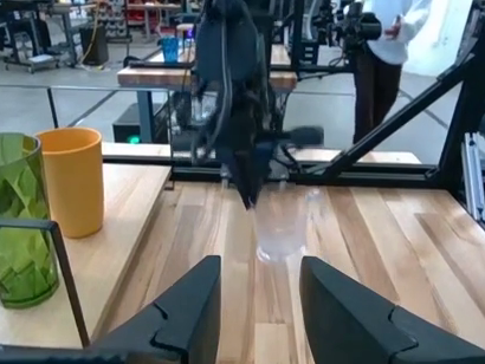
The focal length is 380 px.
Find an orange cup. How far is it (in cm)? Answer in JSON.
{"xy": [68, 183], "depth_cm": 43.7}
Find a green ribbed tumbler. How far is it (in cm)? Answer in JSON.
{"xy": [18, 264], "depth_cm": 35.8}
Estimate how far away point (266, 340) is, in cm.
41.1
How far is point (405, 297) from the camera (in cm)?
47.2
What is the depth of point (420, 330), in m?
0.07
